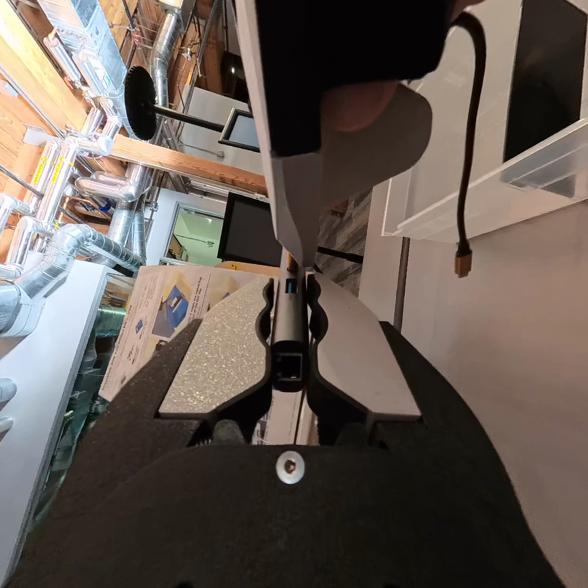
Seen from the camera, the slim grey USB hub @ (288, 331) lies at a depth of 9 cm.
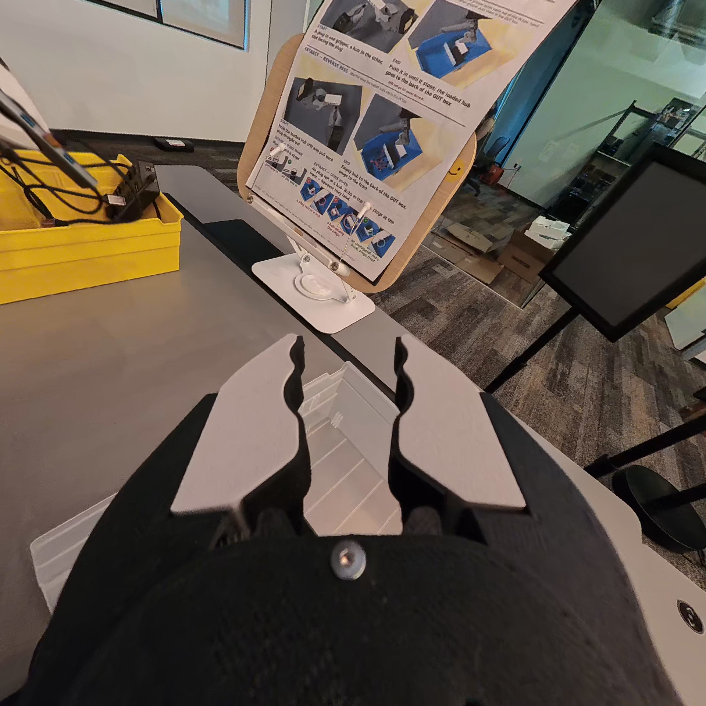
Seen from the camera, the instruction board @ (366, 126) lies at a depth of 38 cm.
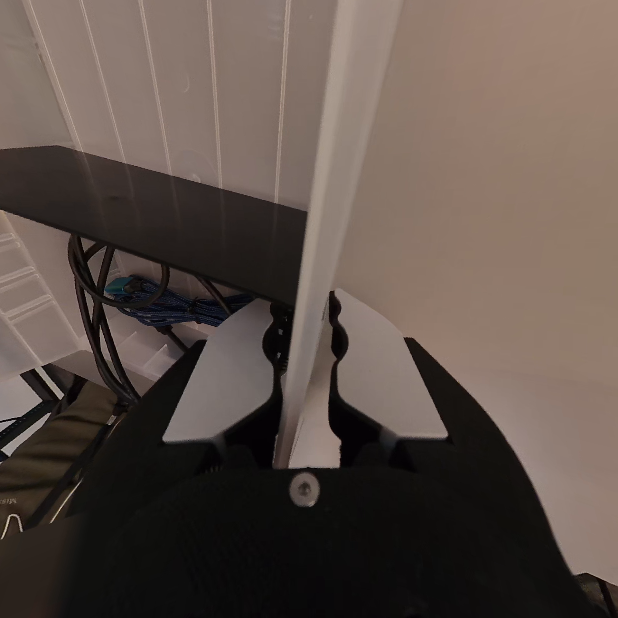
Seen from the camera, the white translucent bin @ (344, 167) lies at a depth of 4 cm.
